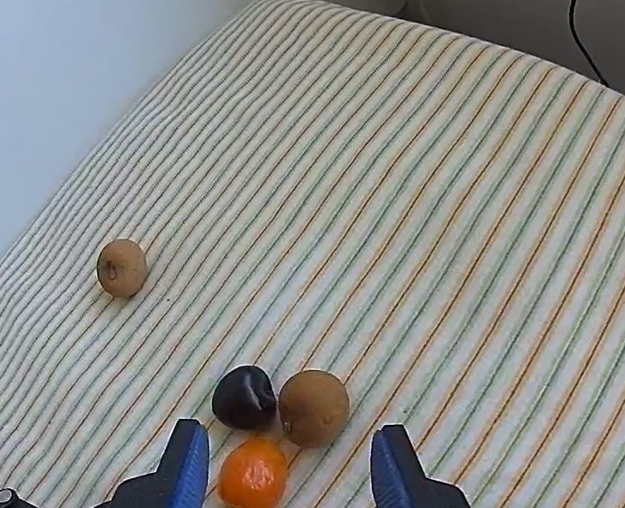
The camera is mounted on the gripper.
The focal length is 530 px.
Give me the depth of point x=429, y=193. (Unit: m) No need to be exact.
Maybe 0.21 m.

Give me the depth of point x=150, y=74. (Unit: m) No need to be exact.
Maybe 0.33 m.

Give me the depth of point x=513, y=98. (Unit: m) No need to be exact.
Maybe 0.22 m.

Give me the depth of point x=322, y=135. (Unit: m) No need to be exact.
Maybe 0.25 m.

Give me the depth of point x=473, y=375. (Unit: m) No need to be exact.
Maybe 0.17 m.

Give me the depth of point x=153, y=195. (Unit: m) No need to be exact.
Maybe 0.27 m.

